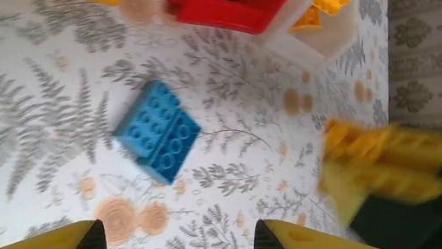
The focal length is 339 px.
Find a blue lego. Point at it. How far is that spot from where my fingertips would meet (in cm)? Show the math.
Where the fingertips would meet: pixel (180, 236), depth ≈ 9.4 cm
Blue lego: pixel (158, 131), depth ≈ 29.5 cm
Ahead = object depth - fingertip depth = 29.5 - 9.4 = 20.1 cm
Right of the fingertips ≈ -1.5 cm
Down from the fingertips ≈ -1.8 cm
Total distance = √(ahead² + right² + down²) = √(20.1² + (-1.5)² + (-1.8)²) = 20.2 cm
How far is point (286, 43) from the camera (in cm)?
38.7
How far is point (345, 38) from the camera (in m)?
0.422
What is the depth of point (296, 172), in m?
0.460
